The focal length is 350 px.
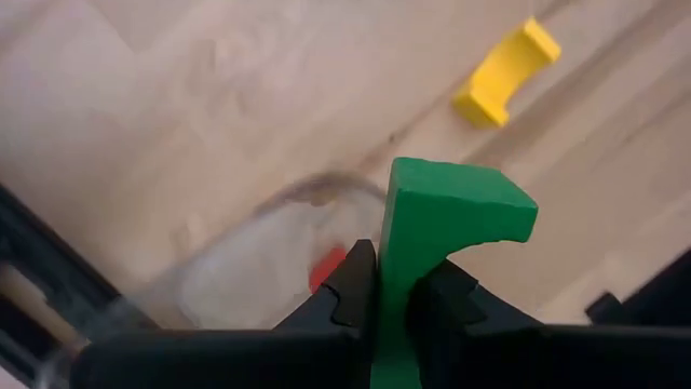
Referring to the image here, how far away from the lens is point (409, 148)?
0.25 metres

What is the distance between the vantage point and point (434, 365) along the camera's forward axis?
0.07 m

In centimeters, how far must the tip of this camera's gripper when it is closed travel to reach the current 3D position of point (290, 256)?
15.2

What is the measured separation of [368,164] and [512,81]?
10.8 centimetres

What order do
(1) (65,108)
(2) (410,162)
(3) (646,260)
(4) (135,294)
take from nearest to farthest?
(2) (410,162), (1) (65,108), (4) (135,294), (3) (646,260)

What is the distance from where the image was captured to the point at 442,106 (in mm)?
245

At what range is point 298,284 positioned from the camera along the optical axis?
0.26 m

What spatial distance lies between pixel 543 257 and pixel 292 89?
234 millimetres

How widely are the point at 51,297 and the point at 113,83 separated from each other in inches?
5.47

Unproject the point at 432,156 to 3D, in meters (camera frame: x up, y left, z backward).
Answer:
(0.030, -0.061, -0.252)

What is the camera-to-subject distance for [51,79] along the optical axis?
0.692 feet

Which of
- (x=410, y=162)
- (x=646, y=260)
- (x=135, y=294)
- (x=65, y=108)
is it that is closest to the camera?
(x=410, y=162)

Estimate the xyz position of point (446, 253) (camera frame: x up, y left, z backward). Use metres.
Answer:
(-0.012, -0.022, -0.078)

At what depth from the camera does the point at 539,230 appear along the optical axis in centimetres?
27.5

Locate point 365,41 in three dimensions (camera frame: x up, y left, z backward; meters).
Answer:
(0.103, -0.011, -0.230)

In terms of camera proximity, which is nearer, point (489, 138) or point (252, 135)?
point (252, 135)

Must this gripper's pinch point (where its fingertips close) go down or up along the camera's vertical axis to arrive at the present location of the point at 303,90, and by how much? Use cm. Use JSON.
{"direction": "up", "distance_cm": 9.1}

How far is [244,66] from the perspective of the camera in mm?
224

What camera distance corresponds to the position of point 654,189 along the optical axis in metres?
0.28

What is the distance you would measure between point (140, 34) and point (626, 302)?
42.2 centimetres

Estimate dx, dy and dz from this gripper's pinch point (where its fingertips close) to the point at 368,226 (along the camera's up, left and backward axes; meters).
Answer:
(-0.001, -0.005, -0.146)

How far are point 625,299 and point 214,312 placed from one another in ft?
1.11

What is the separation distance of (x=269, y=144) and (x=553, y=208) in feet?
0.73

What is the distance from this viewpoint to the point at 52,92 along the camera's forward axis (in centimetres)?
21.2

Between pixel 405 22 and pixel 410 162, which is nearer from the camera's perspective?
pixel 410 162

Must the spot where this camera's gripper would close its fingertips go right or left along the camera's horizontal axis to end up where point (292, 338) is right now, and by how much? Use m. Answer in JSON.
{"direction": "left", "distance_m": 0.016}
